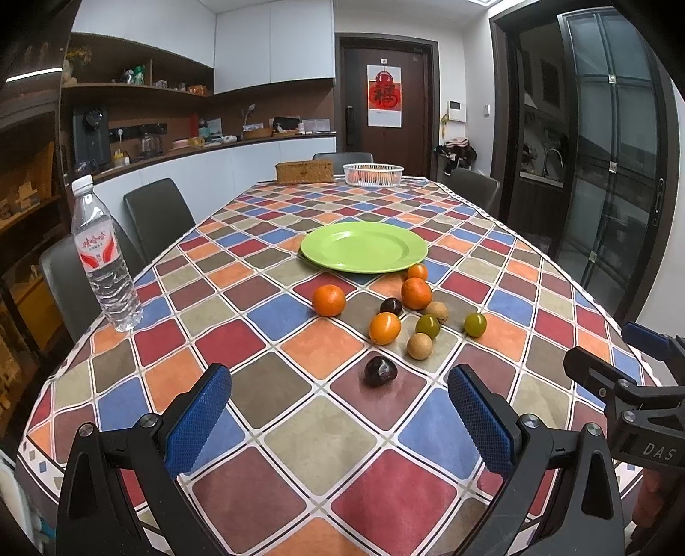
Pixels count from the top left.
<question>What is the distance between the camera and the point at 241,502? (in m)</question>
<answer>0.133 m</answer>
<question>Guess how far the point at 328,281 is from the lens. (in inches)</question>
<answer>15.1 in</answer>
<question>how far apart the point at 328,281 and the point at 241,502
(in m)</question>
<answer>0.304 m</answer>
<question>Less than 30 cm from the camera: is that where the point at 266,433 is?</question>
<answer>yes</answer>
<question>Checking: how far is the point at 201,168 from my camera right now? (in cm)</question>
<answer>141.0 cm</answer>
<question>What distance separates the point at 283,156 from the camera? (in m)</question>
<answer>1.928 m</answer>
